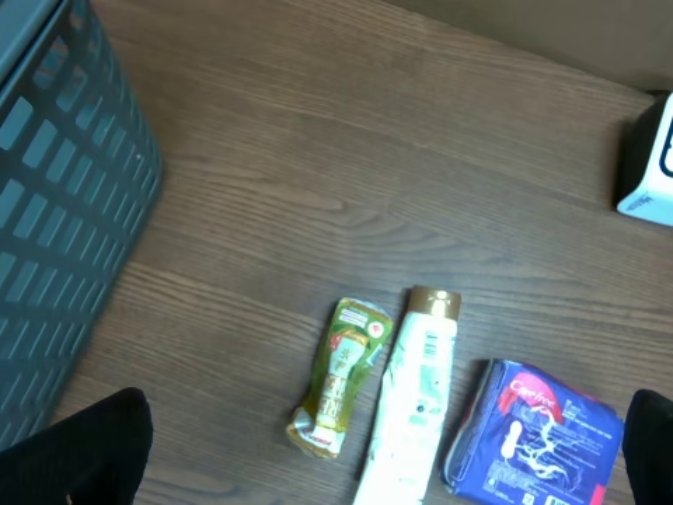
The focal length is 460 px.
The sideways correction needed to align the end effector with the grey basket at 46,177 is 8 inches to the left.
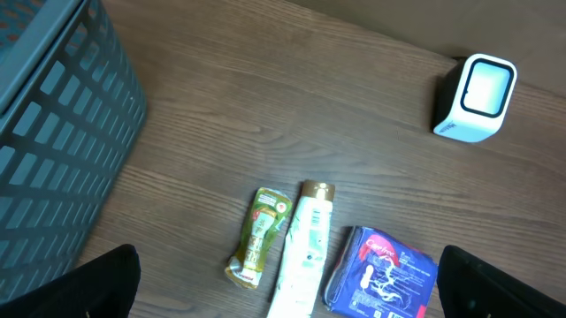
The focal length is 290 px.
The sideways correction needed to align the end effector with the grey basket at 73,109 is 8 inches to the left.
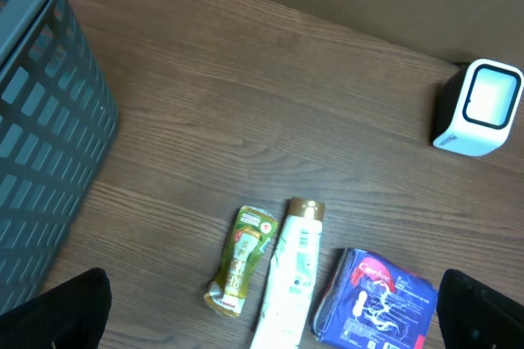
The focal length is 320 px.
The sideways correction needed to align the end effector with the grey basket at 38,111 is 7 inches to the left.
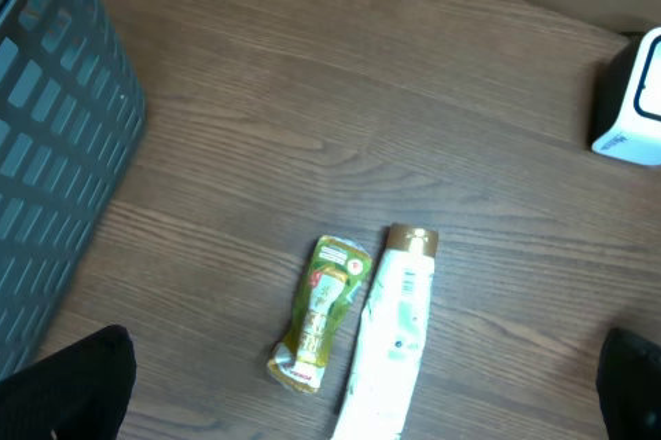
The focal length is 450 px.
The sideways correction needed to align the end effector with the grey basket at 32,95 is 7 inches to the left.
